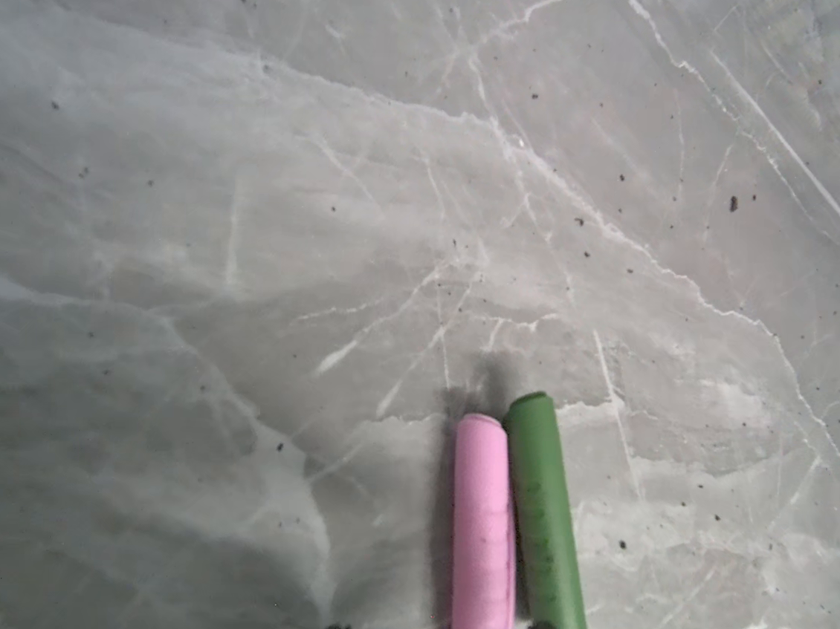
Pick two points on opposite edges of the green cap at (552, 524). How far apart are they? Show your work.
True span ≈ 1.4 cm
Endpoints: (516, 530), (573, 522)
Span in pixels = sqrt((573 - 516)^2 + (530 - 522)^2) = 58 px
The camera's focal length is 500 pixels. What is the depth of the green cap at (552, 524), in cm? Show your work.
Depth = focal length * true span / span in pixels = 500 * 1.4 / 58 = 12.1 cm
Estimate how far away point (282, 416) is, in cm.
10.8
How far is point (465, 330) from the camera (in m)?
0.13
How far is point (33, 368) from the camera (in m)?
0.09
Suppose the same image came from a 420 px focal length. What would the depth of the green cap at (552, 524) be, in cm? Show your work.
Depth = focal length * true span / span in pixels = 420 * 1.4 / 58 = 10.1 cm
